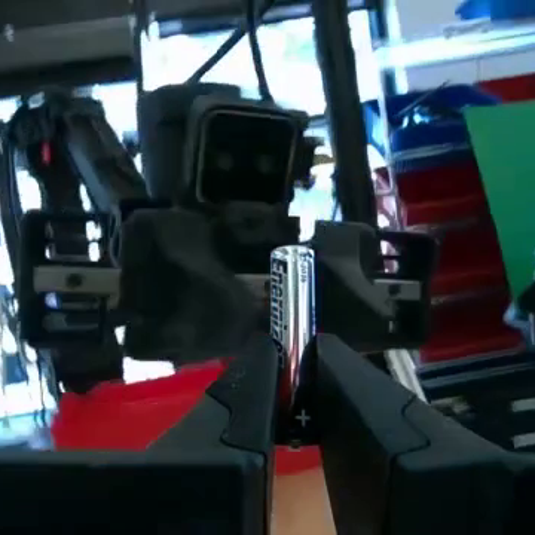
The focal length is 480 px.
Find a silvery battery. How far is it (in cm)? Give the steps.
Pixel: (293, 259)
Opposite edges: (292, 245), (292, 434)
Size in the image = 434 − 245 = 189 px
True size ≈ 3.9 cm
Distance from the camera = focal length × true size / size in the image = 480 × 3.9 / 189 = 9.9 cm
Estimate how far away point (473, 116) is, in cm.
183.6
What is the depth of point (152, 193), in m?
0.27
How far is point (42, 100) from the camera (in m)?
0.43
